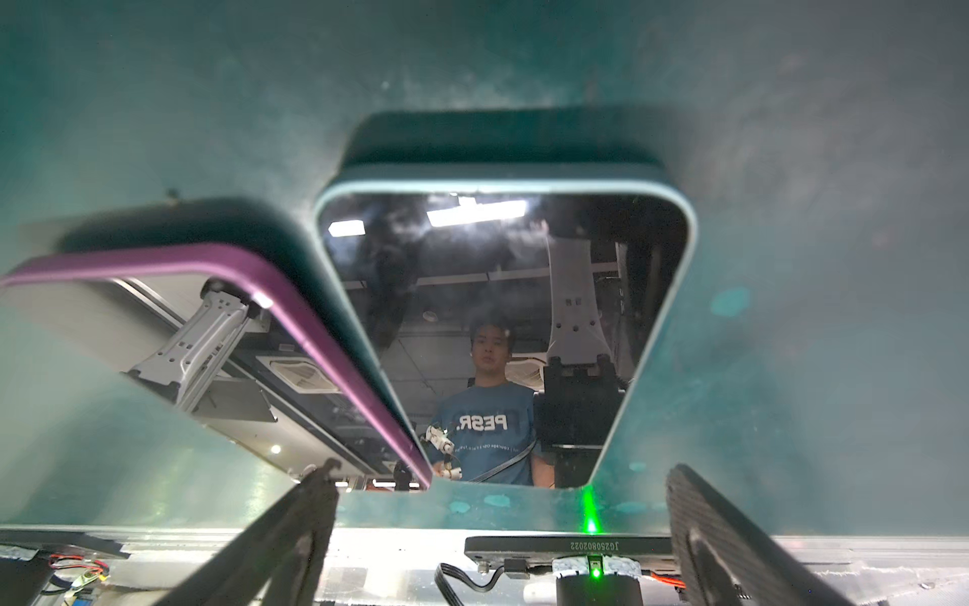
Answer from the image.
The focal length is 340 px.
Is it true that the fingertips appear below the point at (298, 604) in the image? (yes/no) no
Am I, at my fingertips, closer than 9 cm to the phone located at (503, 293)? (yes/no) yes
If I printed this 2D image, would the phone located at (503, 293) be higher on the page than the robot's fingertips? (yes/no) yes
